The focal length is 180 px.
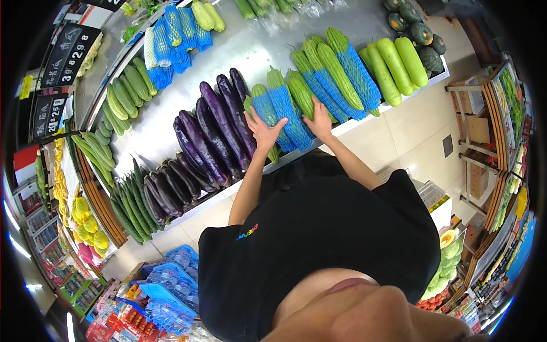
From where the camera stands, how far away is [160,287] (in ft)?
4.462

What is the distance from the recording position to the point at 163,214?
0.633 metres

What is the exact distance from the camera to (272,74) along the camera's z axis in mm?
465

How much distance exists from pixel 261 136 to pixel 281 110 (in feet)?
0.331

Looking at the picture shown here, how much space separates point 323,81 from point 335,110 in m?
0.117

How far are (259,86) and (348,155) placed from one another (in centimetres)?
34.0

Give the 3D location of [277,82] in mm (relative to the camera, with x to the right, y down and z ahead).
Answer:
(15, -276, 467)

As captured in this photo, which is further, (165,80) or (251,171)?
(165,80)

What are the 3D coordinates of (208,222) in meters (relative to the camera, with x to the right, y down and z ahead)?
(-0.646, 0.480, 1.667)

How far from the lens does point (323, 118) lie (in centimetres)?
52.3

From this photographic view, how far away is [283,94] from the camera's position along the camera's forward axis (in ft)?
1.556

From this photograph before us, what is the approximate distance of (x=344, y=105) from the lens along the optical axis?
1.748ft

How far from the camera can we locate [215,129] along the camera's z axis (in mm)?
588

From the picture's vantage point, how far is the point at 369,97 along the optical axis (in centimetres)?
46.6

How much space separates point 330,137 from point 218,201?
0.525 m

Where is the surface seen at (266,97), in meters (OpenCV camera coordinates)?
(-0.016, -0.240, 0.500)

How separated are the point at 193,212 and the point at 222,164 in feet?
1.100

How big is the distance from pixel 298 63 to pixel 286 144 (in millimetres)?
305

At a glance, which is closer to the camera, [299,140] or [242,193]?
[242,193]

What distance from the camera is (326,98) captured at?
0.568 meters
